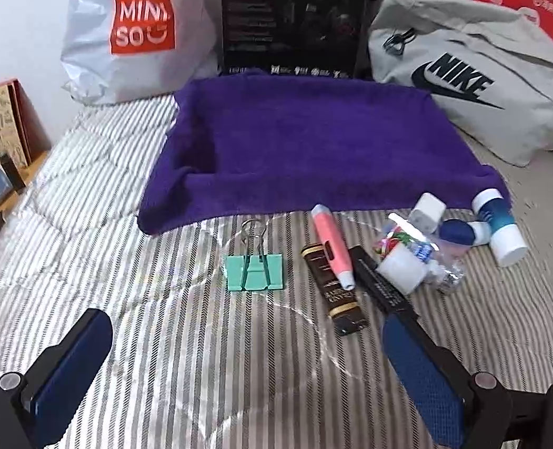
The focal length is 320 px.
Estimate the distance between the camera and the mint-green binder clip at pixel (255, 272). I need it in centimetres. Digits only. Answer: 23.7
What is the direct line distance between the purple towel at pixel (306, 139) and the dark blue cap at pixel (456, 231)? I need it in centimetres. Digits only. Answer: 19.5
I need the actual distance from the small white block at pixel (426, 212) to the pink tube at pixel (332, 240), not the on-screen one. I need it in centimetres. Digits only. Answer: 9.7
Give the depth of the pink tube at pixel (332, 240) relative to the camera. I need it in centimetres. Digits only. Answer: 25.0
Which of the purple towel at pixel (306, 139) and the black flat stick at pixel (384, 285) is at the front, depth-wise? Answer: black flat stick
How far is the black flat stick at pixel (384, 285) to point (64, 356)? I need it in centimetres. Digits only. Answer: 21.6
